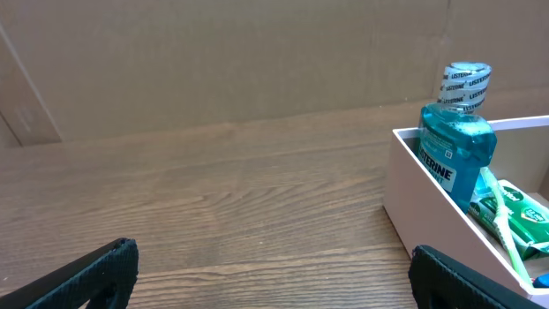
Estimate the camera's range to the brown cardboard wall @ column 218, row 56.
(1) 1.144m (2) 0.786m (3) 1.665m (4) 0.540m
(4) 0.540m

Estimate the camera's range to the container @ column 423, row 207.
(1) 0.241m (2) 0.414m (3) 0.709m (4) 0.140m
(1) 0.241m

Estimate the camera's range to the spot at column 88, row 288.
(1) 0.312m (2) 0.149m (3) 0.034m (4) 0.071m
(4) 0.071m

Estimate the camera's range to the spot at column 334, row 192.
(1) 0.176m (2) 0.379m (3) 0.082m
(2) 0.379m

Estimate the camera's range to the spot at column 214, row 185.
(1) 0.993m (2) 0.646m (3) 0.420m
(3) 0.420m

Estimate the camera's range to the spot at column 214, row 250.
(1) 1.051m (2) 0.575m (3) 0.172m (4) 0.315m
(4) 0.315m

